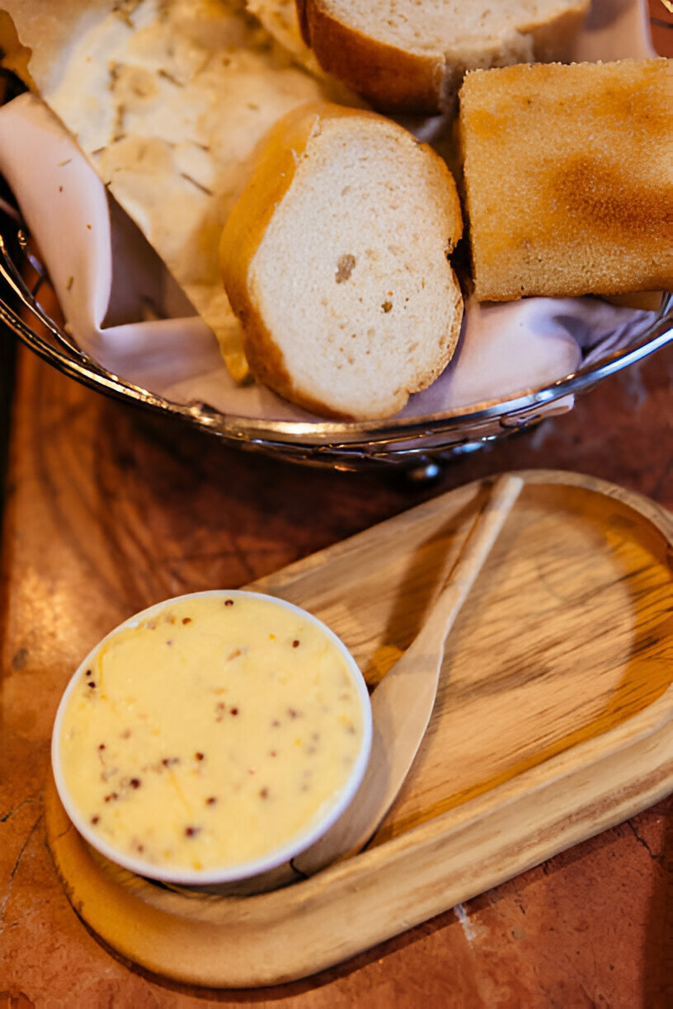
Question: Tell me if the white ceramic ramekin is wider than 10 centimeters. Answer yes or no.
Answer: no

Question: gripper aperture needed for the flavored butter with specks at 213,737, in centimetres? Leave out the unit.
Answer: 7.4

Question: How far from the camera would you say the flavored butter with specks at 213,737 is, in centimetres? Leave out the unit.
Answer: 22.6

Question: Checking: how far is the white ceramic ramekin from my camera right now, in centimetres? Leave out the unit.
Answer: 21.3

